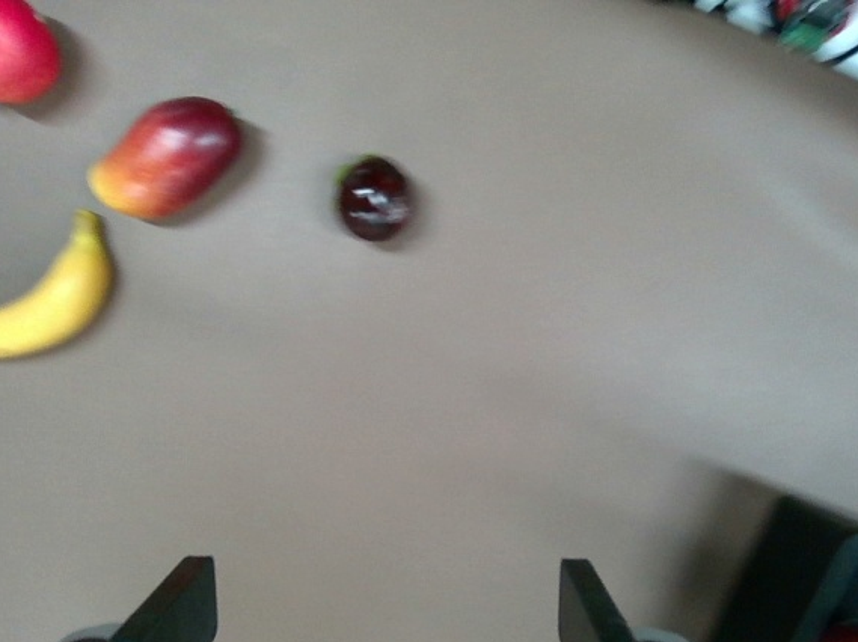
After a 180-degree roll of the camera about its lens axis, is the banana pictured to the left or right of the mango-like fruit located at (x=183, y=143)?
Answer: right
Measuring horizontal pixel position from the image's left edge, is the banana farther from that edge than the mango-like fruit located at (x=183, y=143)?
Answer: no
